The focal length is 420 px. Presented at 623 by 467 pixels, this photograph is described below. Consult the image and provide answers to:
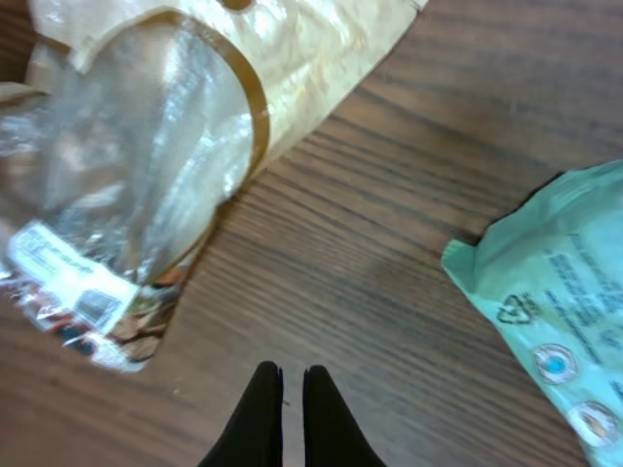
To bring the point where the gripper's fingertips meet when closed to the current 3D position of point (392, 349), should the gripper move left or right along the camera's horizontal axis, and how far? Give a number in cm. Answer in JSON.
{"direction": "right", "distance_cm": 3.3}

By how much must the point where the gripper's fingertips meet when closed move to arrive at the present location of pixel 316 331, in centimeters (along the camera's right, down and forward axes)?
(0.3, 0.6, 7.7)

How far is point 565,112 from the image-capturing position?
131 millimetres

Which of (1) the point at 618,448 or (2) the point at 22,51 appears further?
(2) the point at 22,51

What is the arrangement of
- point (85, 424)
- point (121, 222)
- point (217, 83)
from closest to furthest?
point (217, 83), point (121, 222), point (85, 424)

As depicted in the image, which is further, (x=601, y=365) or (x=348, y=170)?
(x=348, y=170)

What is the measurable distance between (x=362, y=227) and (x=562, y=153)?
0.069m

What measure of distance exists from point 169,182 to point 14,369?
18.1cm

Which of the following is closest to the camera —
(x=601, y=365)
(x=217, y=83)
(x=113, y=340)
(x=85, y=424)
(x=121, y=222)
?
(x=601, y=365)

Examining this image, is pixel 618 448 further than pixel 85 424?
No

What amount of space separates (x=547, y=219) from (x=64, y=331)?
0.654 ft

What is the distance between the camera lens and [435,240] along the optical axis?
5.93 inches

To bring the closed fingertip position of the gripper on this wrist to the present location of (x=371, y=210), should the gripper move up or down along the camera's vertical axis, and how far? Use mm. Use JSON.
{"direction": "up", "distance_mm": 43}

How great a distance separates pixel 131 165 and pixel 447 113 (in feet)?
0.372

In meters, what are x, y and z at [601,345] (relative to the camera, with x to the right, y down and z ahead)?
(0.078, 0.030, 0.114)

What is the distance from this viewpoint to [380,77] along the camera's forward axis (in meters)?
0.148

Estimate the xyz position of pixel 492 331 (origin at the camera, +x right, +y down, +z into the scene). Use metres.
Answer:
(0.064, 0.035, 0.149)

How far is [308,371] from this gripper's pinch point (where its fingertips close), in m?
0.010

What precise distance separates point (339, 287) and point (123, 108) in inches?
4.05

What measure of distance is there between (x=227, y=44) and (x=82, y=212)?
0.083m

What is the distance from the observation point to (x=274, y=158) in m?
0.163

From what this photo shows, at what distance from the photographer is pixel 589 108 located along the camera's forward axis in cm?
12.9

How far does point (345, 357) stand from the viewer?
170mm

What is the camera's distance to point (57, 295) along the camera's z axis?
0.578 feet

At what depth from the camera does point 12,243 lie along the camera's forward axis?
0.536ft

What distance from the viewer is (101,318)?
0.175 meters

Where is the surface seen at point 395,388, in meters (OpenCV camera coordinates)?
(0.033, 0.061, 0.165)
